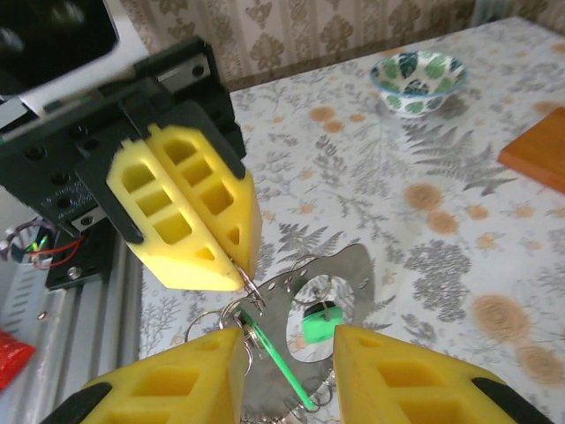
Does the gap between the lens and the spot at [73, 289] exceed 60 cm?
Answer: nope
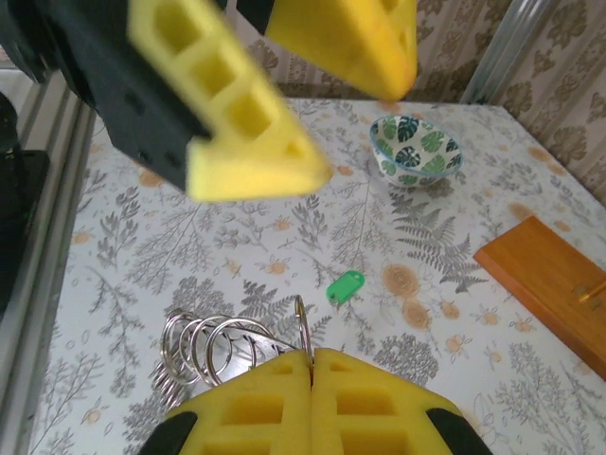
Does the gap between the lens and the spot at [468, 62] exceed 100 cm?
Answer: nope
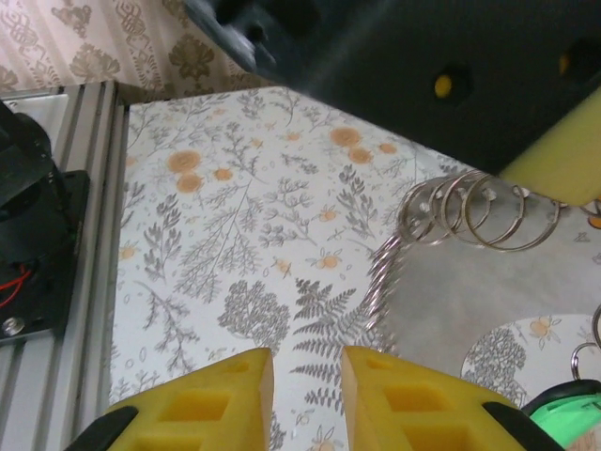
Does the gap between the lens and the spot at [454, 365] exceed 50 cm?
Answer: nope
